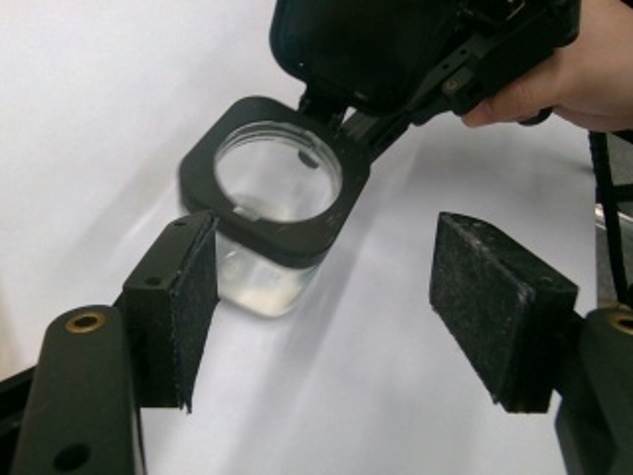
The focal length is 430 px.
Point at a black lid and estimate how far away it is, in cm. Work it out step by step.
Pixel: (361, 46)
Opposite edges: (275, 57), (438, 57)
Size in the image = 438 − 275 = 163 px
True size ≈ 6.9 cm
Distance from the camera = focal length × true size / size in the image = 430 × 6.9 / 163 = 18.2 cm
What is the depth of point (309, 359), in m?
0.23
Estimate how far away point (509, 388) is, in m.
0.08
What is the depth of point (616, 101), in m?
0.23
